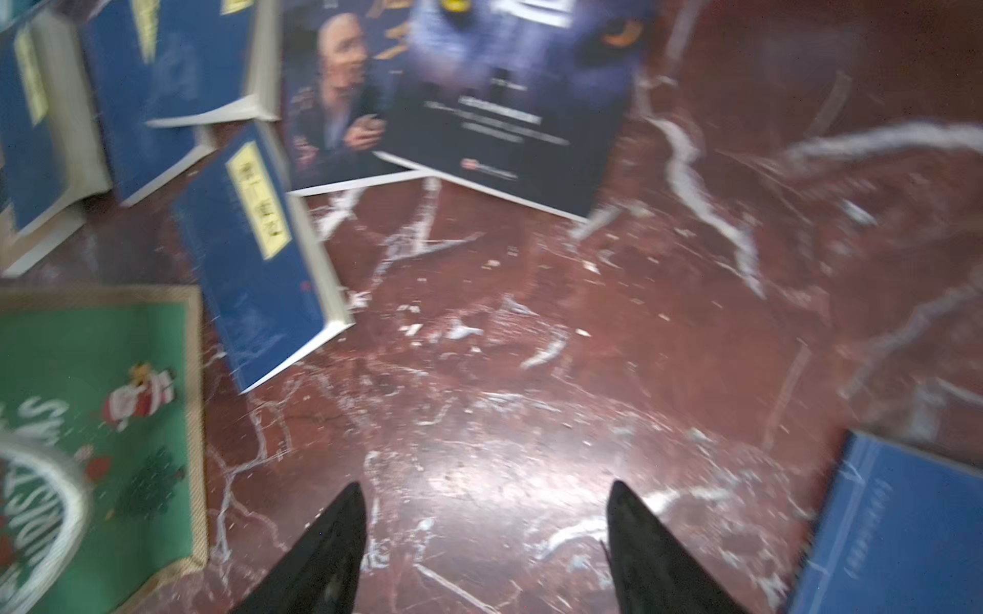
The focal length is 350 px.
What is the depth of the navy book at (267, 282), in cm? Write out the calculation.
Physical size ≈ 18.7 cm
Edges: (219, 154), (297, 359)
Size in pixels = √((297 - 219)² + (359 - 154)²) = 219 px
Depth = focal length · physical size / size in pixels = 350 · 18.7 / 219 = 29.9 cm
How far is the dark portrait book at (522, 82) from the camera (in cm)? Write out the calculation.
Physical size ≈ 14.2 cm
Edges: (408, 49), (622, 112)
Size in pixels = √((622 - 408)² + (112 - 49)²) = 223 px
Depth = focal length · physical size / size in pixels = 350 · 14.2 / 223 = 22.3 cm
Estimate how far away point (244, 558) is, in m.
0.321
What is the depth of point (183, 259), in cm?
33.9
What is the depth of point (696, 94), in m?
0.205
